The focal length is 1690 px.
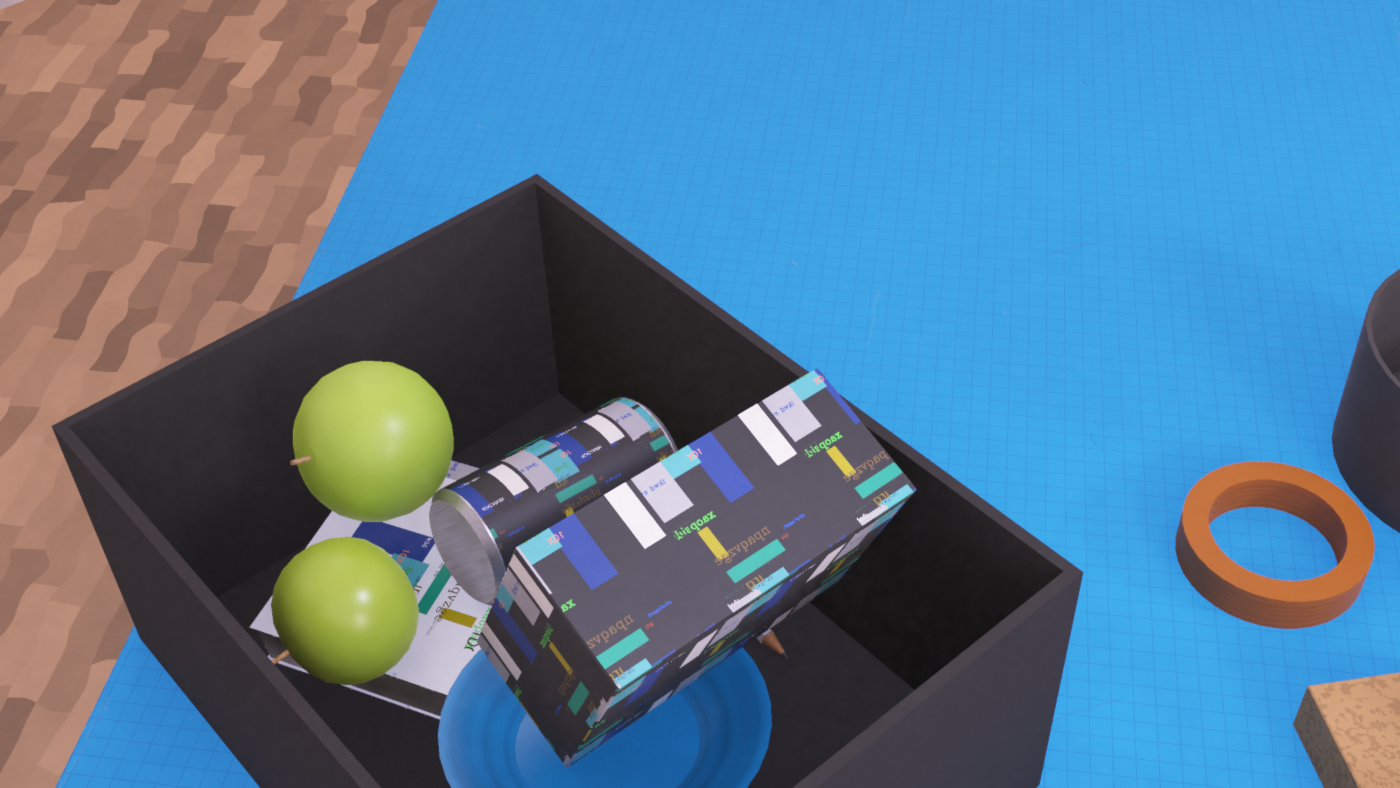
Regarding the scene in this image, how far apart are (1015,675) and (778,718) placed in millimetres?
176

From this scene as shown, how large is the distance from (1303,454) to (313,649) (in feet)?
1.974

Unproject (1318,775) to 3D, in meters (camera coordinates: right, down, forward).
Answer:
(0.317, 0.195, 0.867)

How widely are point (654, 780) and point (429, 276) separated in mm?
324

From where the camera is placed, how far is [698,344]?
908 millimetres

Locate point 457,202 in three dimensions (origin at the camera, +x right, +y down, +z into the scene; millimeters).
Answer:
(-176, -139, 1230)

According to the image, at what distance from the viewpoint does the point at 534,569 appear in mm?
693

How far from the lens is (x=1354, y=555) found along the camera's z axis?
3.088ft

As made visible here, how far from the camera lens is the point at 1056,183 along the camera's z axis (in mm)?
1228

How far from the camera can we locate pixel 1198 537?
0.953 metres

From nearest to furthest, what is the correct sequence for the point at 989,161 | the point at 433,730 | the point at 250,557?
1. the point at 433,730
2. the point at 250,557
3. the point at 989,161

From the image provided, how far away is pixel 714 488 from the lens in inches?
28.91

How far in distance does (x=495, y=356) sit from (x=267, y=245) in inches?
54.74

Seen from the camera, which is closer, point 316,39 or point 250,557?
point 250,557

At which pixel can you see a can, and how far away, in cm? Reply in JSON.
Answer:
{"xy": [540, 489], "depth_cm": 84.6}

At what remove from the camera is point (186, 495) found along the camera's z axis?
2.984 ft

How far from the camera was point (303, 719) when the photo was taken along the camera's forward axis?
0.704 m

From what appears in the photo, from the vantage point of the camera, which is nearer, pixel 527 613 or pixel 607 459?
pixel 527 613
